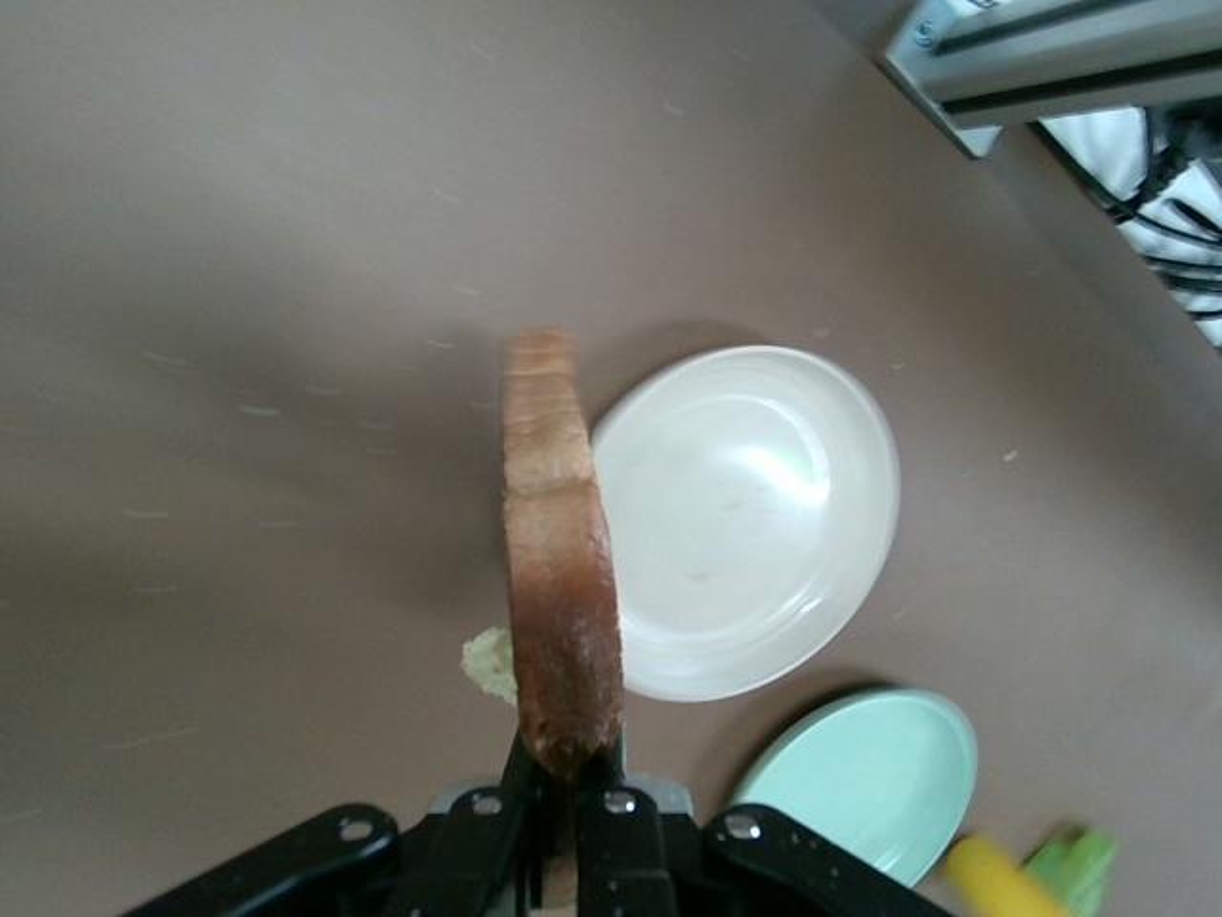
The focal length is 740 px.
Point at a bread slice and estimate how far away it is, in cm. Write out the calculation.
Position in the image: (558, 543)
Edges: (508, 556), (609, 548)
Apparent size = sqrt((609 - 508)^2 + (556 - 548)^2) = 101 px
True size ≈ 1.7 cm
Depth = focal length * true size / apparent size = 740 * 1.7 / 101 = 12.5 cm
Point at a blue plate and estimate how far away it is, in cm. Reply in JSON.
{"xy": [875, 772], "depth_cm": 51.8}
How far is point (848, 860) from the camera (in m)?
0.101
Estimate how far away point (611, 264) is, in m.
0.347
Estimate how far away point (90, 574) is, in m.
0.309
